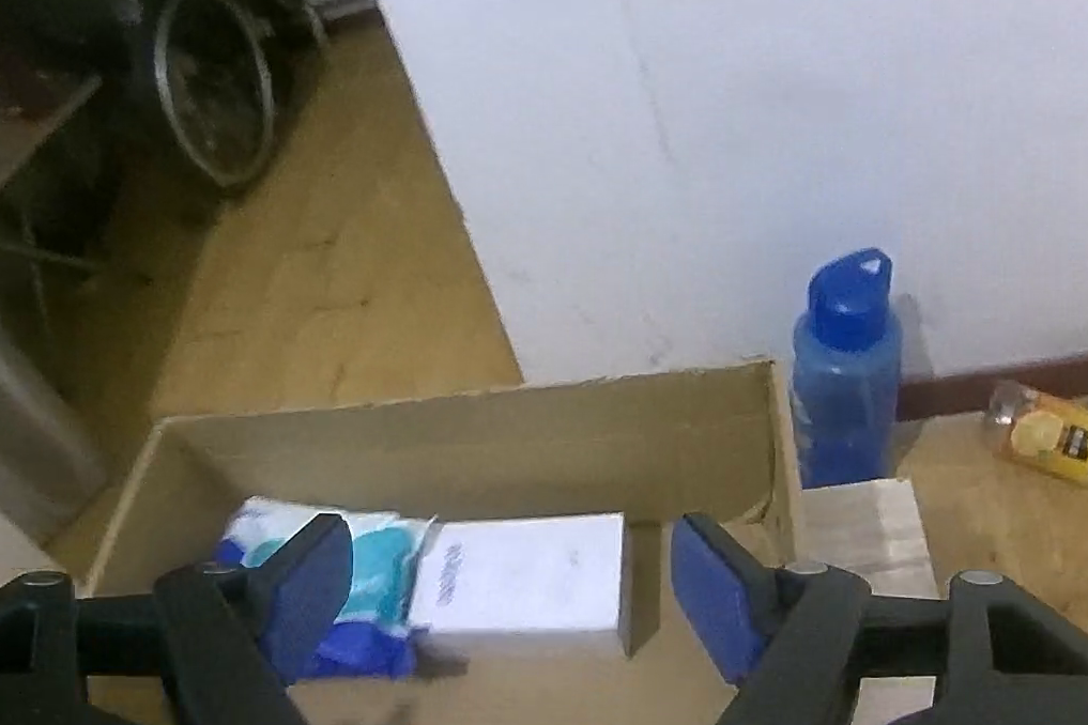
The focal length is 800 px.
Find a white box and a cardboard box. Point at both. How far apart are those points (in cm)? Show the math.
White box: at (529, 582), depth ≈ 32.9 cm
Cardboard box: at (659, 447), depth ≈ 34.8 cm
Offset across the image ≈ 8.0 cm
Depth offset = 34.8 - 32.9 = 1.9 cm
Total distance = √(offset across the image² + depth offset²) = √(8.0² + 1.9²) = 8.2 cm
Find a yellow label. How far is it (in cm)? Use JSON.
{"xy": [1057, 437], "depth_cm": 72.7}
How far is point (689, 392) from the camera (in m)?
0.327
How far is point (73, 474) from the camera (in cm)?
111.7
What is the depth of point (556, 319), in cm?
89.2
